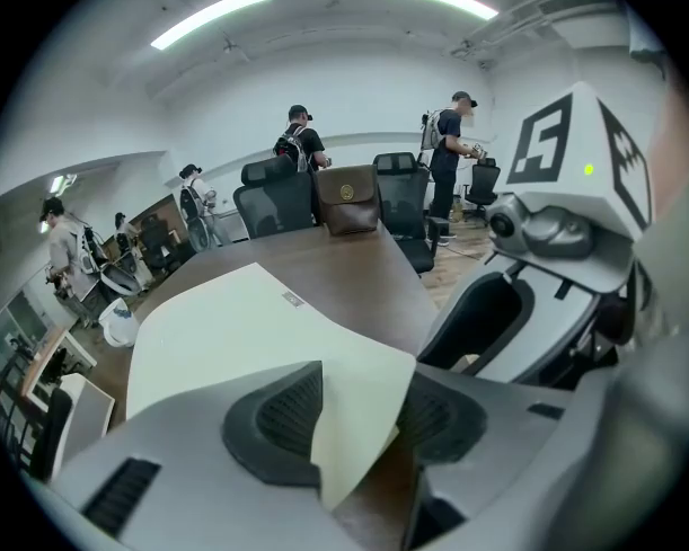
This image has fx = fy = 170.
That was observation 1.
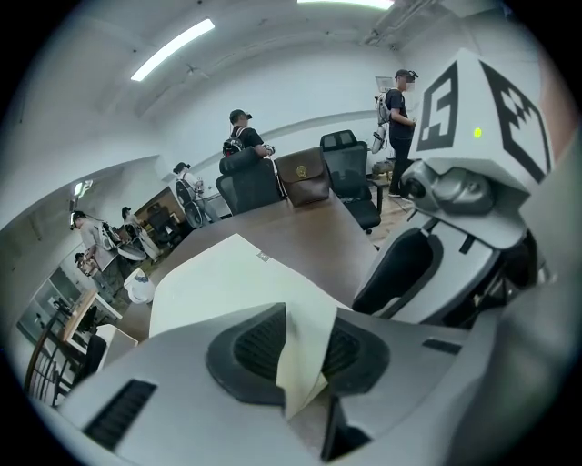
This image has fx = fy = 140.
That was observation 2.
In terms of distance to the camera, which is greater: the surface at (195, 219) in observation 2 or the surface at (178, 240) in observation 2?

surface at (178, 240) in observation 2

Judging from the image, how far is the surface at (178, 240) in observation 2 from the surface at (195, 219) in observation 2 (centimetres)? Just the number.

127.7

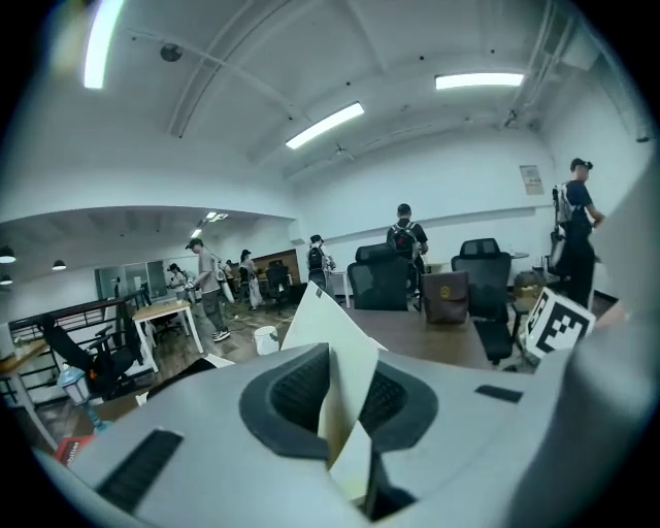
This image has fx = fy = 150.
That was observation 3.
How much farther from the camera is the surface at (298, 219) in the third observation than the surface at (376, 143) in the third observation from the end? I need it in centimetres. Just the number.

156.2

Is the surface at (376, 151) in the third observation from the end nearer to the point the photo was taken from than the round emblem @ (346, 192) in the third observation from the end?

no

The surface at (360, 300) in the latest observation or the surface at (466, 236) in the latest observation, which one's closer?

surface at (360, 300) in the latest observation

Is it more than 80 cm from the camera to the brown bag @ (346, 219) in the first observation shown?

no

